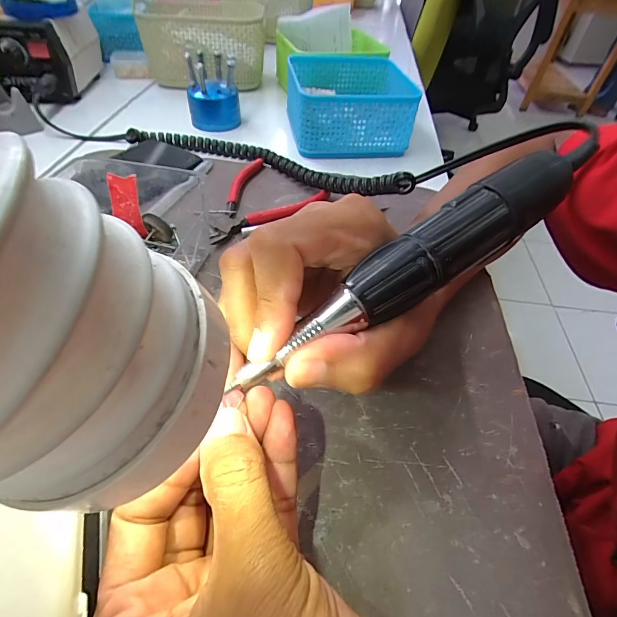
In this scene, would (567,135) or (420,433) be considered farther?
(567,135)

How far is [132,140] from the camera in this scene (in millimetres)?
388

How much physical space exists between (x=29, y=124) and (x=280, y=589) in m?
0.513

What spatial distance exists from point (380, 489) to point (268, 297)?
115 millimetres

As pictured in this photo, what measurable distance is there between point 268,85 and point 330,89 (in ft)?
0.453

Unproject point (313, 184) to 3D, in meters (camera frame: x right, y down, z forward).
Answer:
(0.005, -0.117, 0.346)

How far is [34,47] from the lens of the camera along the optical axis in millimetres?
416

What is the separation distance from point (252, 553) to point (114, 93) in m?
0.622

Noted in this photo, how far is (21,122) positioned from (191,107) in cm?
18.2

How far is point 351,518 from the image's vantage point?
17.0cm

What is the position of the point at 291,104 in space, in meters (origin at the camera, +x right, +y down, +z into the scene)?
(-0.018, -0.218, 0.394)

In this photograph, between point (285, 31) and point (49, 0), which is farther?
point (285, 31)

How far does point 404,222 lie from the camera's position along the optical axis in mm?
340

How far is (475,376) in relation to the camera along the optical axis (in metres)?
0.226

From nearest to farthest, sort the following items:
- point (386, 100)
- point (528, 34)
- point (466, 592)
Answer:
point (466, 592) < point (386, 100) < point (528, 34)

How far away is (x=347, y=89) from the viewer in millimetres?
466

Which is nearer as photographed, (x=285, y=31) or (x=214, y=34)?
(x=214, y=34)

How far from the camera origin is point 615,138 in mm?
265

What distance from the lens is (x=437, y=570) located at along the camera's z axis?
0.159 meters

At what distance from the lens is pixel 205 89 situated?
0.404m

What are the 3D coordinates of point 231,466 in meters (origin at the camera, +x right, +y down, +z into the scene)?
(-0.023, 0.048, 0.112)

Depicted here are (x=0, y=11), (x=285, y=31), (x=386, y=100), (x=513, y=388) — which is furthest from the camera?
(x=285, y=31)

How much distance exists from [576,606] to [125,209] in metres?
0.325
